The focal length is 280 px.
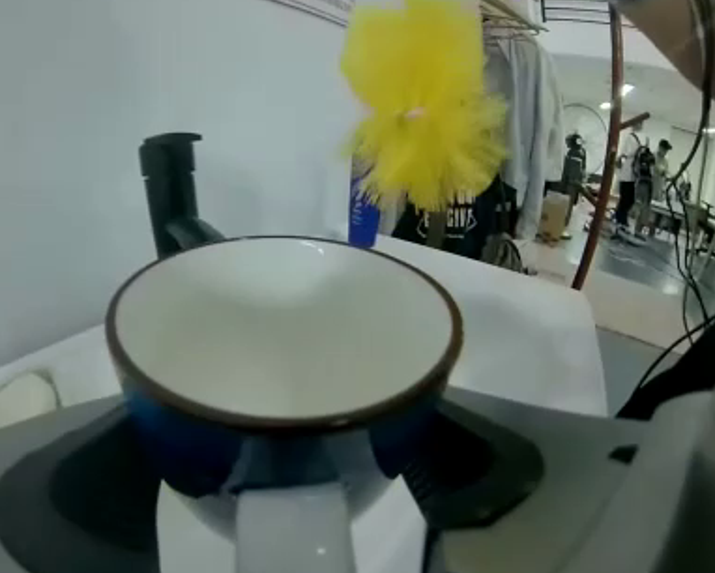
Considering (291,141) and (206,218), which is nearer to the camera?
(206,218)

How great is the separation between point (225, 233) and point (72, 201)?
189 millimetres

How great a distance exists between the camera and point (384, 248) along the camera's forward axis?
47.9 centimetres

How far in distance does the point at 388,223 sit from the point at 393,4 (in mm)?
497

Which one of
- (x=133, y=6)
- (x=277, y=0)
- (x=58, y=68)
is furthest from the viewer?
(x=277, y=0)

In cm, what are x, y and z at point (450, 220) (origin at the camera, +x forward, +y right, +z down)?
(60.2, 19.9, -13.5)

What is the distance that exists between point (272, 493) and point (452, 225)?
0.606 meters

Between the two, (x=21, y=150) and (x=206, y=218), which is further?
(x=206, y=218)

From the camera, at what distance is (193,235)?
0.505ft

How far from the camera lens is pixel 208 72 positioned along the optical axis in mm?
231

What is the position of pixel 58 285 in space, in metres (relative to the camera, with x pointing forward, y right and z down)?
(0.177, -0.284, 0.011)

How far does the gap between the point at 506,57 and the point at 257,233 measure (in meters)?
1.167

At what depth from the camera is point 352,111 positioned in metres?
0.460

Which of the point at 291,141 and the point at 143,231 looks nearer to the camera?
the point at 143,231

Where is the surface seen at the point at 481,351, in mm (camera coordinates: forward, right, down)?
(279, 121, 63)

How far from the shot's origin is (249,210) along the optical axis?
0.353 meters

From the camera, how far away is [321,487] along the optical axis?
7.8cm

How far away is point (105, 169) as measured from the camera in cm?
18.3

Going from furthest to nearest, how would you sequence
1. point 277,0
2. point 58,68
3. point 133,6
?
point 277,0
point 133,6
point 58,68

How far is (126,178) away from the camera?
20.4cm

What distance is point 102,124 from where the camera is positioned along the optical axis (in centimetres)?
16.3

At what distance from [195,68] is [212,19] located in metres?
0.069

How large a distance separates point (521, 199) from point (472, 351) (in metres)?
1.045
